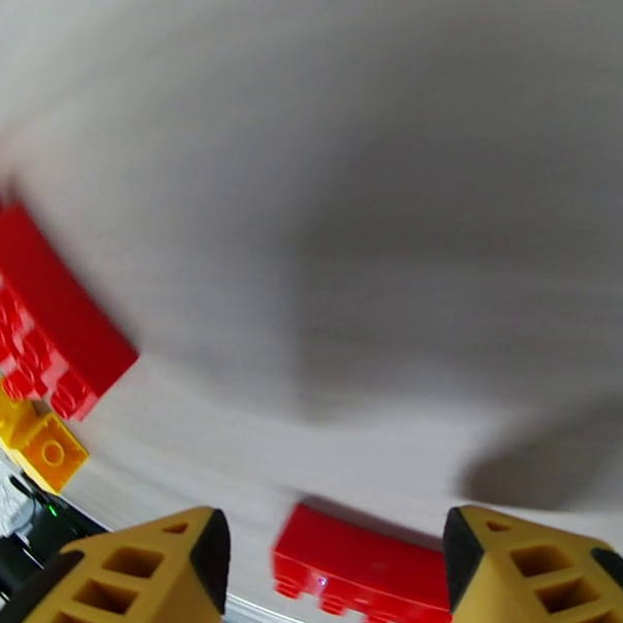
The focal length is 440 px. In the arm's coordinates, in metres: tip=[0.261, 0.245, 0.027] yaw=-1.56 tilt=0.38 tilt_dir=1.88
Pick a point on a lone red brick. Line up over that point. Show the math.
Lone red brick: at (363, 569)
Where the gripper would land: (376, 477)
Gap right in the picture ≈ 0.003 m
Gap up in the picture ≈ -0.032 m
Picture right, in the arm's axes = (cos(yaw), sin(yaw)) = (cos(-1.56), sin(-1.56)) = (0.011, -1.000)
Picture up, in the arm's axes = (-sin(yaw), cos(yaw)) = (1.000, 0.011)
Move = gap right · picture right + gap up · picture up = 0.003 · (0.011, -1.000) + (-0.032) · (1.000, 0.011) = (-0.032, -0.003) m
New position = tip + move = (0.261, 0.245) + (-0.032, -0.003) = (0.229, 0.242) m
Distance to move = √((-0.032)² + (-0.003)²) = 0.032 m
Lined up before the move (within 0.02 m)? 0.032 ≥ 0.02, so no
